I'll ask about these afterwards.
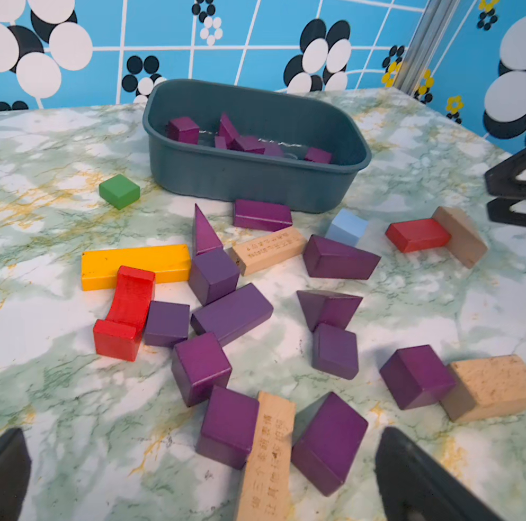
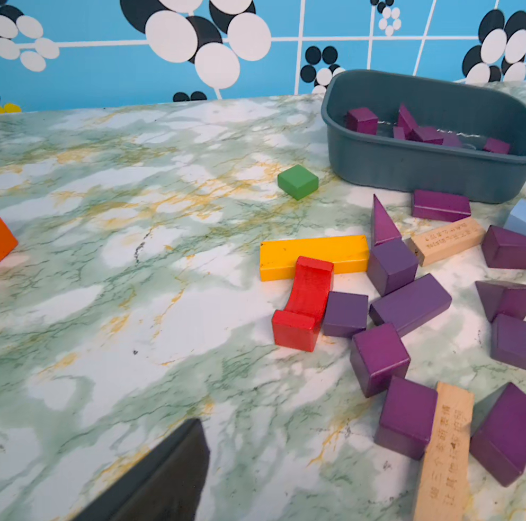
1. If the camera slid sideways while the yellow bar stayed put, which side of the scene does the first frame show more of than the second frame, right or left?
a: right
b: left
a
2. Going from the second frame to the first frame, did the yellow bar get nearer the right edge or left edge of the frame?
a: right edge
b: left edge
b
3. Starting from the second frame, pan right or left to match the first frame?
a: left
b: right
b
